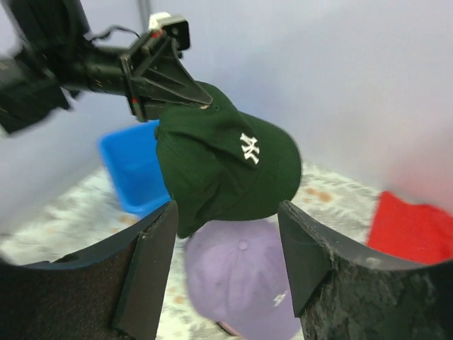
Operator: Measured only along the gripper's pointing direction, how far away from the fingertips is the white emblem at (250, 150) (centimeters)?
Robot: about 14.4 cm
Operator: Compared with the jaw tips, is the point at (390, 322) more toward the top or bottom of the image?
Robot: bottom
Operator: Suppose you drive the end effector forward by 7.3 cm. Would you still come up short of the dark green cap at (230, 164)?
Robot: yes
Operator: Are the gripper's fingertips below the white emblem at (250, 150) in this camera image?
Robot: yes
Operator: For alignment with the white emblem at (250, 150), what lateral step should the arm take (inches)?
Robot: right by 1.0 in
